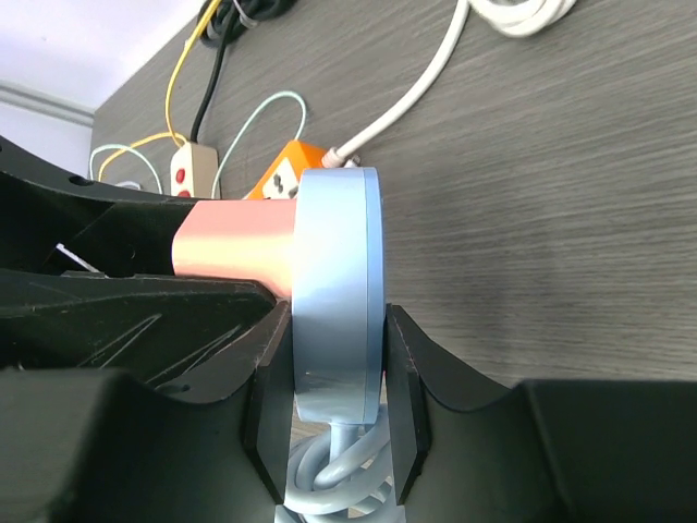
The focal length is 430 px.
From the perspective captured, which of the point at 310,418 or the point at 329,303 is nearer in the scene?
the point at 329,303

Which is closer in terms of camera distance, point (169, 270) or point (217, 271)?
point (217, 271)

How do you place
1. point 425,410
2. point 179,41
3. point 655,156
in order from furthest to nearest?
1. point 179,41
2. point 655,156
3. point 425,410

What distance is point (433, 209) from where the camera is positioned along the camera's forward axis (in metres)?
0.243

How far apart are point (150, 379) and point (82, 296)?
0.041 m

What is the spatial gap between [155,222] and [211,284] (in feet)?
0.186

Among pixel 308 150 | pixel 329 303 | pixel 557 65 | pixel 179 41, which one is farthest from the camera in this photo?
pixel 179 41

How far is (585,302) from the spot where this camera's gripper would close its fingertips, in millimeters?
111

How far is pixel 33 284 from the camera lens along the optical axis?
0.422 ft

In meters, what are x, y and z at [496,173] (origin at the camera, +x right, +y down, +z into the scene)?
(0.075, -0.045, 0.219)

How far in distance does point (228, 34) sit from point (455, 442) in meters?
0.451

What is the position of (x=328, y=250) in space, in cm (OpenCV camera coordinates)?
(-0.7, -0.3, 12.8)

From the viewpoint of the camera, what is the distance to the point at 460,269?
22.8cm

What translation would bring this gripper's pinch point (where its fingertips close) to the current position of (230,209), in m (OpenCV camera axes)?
(-0.041, -0.037, 0.007)

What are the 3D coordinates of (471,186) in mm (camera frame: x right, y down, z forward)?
(65, -40, 229)

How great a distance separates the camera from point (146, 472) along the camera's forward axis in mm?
46

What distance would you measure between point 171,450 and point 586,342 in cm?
18.1

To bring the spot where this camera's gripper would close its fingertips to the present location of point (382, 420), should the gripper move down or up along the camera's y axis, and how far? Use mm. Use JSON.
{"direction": "down", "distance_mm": 39}

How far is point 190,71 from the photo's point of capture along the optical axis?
498 millimetres

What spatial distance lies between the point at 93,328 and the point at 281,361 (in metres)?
0.071

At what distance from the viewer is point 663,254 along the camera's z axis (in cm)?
16.6

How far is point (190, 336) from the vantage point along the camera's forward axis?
145 millimetres

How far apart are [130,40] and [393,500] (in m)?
0.654

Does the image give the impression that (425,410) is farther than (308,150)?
No

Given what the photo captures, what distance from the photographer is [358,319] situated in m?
0.125

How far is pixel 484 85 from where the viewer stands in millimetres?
229

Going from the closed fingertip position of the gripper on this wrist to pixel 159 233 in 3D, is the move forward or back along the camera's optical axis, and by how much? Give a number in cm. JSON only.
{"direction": "forward", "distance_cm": 3.1}
